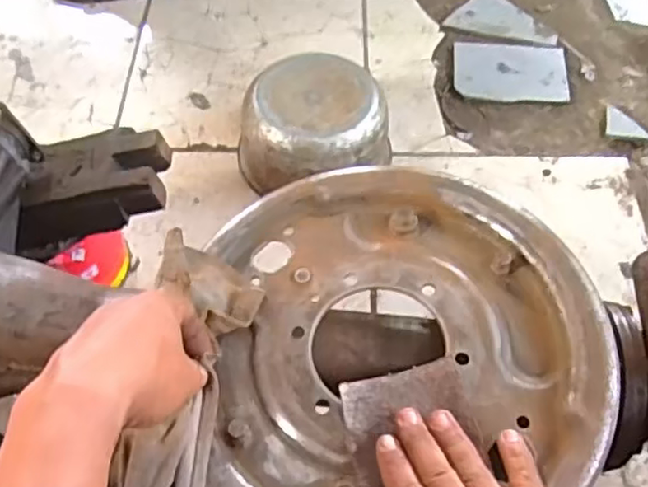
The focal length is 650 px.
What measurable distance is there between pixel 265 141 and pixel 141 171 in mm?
238

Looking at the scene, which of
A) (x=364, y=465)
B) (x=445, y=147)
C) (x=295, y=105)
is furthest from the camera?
(x=445, y=147)

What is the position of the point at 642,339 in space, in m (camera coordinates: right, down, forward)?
(0.220, 0.067, 0.450)

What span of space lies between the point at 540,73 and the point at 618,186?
0.248 m

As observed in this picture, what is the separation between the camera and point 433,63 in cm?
111.9

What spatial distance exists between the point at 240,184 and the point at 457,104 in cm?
38.0

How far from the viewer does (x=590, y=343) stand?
1.384 ft

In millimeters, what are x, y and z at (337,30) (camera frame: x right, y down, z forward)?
(25, -380, 1172)

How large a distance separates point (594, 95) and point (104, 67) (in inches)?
32.82

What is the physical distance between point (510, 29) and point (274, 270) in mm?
857

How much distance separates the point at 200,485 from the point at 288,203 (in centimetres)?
22.2

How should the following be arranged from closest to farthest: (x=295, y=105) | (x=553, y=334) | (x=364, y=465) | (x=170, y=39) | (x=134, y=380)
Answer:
1. (x=134, y=380)
2. (x=364, y=465)
3. (x=553, y=334)
4. (x=295, y=105)
5. (x=170, y=39)

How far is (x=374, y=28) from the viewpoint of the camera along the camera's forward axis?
3.851ft

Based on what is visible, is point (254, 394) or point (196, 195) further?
point (196, 195)

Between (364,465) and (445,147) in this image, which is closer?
(364,465)

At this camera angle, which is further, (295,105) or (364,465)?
(295,105)

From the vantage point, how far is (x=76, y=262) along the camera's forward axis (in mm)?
782

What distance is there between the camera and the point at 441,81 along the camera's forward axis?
3.603 feet

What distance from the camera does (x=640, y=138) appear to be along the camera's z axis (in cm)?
102.1

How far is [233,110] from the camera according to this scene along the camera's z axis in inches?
41.45

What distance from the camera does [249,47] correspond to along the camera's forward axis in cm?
114.6

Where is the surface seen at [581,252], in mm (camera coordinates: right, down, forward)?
(358, 13, 907)

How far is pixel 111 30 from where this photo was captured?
1.177 m
